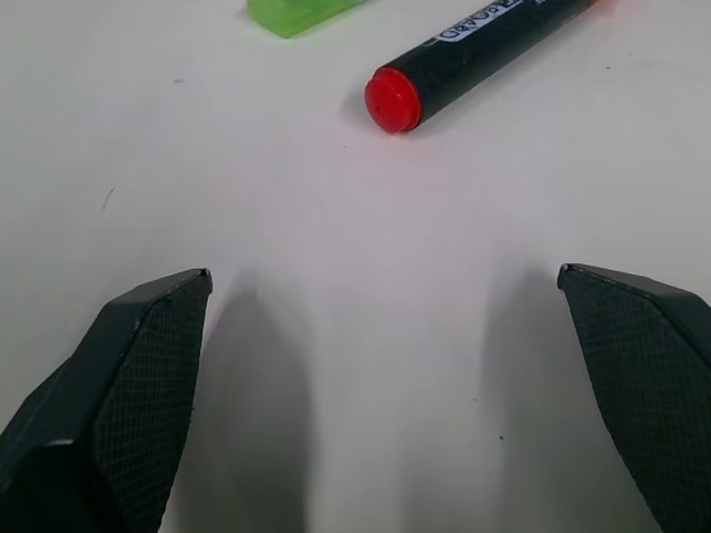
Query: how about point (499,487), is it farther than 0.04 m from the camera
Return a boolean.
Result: True
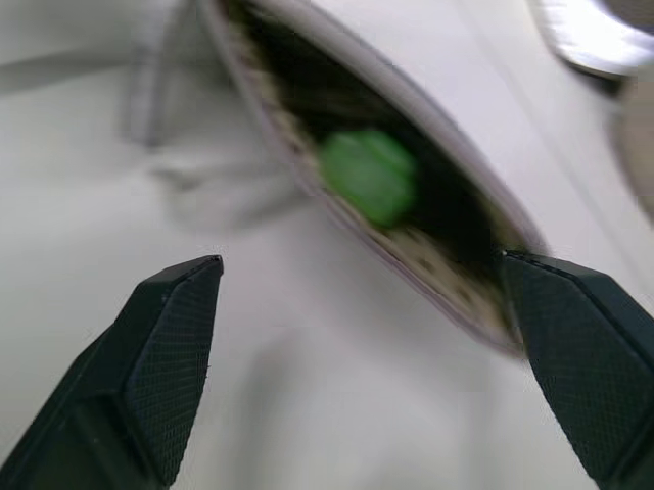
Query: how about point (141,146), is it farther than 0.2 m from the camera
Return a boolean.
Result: False
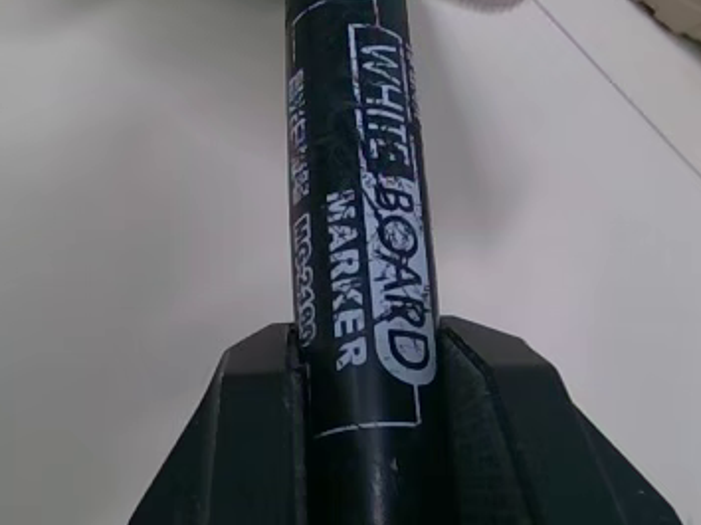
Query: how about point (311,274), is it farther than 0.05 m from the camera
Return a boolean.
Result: True
